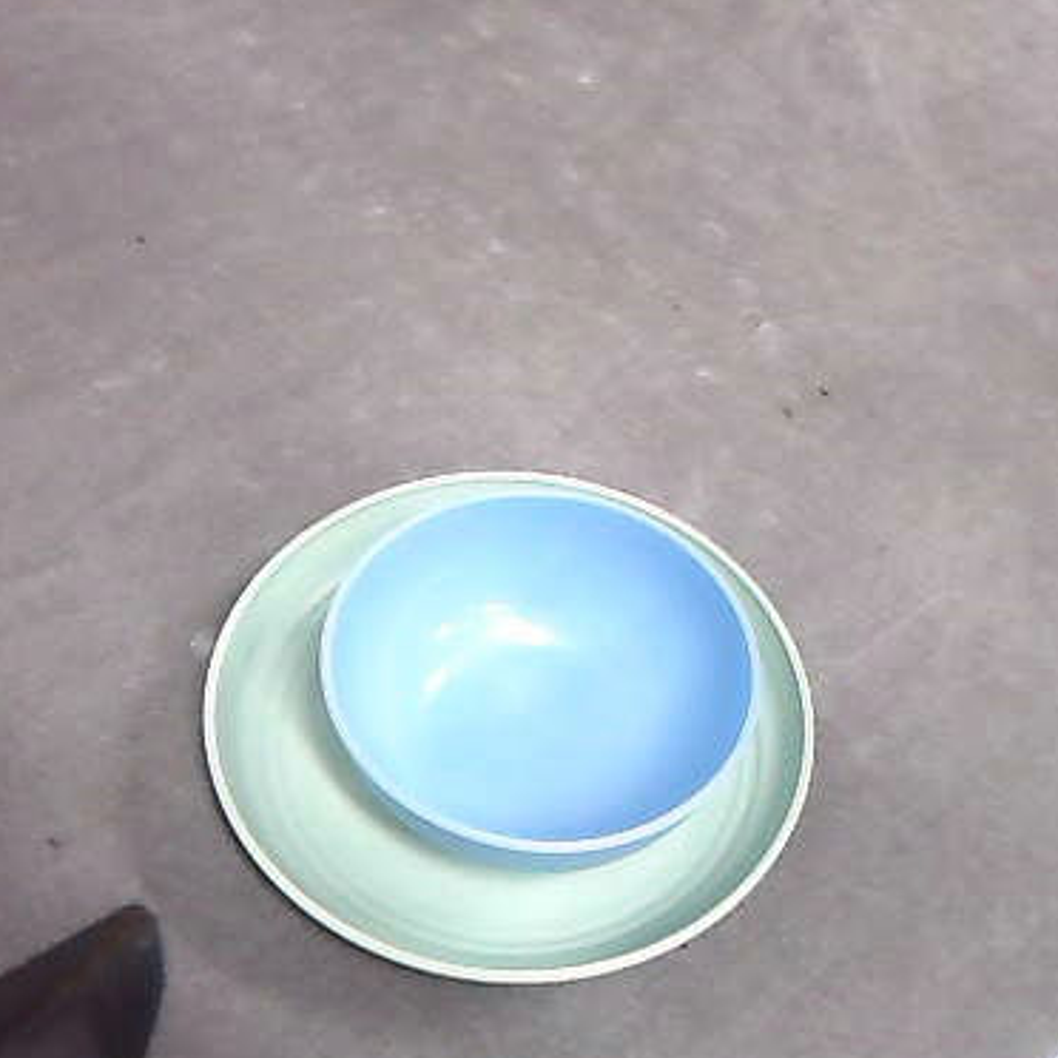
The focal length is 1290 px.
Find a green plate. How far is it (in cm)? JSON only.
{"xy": [399, 894], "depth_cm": 40.5}
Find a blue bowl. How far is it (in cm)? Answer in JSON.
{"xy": [538, 658], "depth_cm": 46.2}
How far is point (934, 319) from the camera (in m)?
0.62
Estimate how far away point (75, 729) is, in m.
0.43
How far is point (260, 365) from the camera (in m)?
0.54
